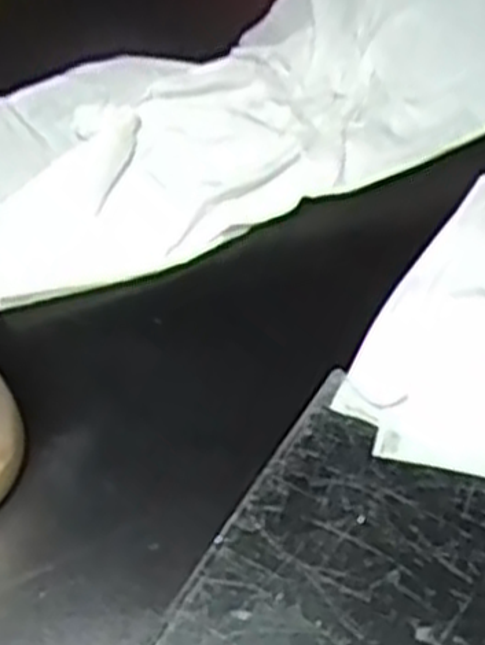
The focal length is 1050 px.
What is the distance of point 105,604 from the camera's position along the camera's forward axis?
0.23 meters

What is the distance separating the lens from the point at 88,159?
30.7 cm

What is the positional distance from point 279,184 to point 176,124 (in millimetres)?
37

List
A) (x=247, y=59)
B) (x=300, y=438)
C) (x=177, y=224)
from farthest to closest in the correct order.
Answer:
1. (x=247, y=59)
2. (x=177, y=224)
3. (x=300, y=438)

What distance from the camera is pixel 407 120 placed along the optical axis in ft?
1.02

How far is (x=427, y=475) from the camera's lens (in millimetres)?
246

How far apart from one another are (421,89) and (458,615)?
0.16 meters

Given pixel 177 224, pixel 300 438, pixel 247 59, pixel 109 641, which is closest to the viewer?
pixel 109 641

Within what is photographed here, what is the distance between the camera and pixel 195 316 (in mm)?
285

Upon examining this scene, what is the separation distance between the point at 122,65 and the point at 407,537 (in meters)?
0.17

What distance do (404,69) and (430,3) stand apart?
2.0cm

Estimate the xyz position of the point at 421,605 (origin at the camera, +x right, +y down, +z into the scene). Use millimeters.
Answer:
(39, 63, 226)

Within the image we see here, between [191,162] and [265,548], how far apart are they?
0.12 m

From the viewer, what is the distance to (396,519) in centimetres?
23.8

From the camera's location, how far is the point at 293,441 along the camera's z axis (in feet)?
0.82

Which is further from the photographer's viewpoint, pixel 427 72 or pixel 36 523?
pixel 427 72

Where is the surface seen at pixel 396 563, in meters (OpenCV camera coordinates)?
(0.035, 0.054, 0.231)

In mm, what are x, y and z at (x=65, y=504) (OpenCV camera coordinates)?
(-42, 43, 250)

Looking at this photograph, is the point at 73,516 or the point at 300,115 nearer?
the point at 73,516

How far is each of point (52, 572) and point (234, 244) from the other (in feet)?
0.35

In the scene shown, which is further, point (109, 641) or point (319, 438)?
point (319, 438)

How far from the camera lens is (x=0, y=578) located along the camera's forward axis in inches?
9.39

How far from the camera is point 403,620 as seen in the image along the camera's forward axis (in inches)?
8.82
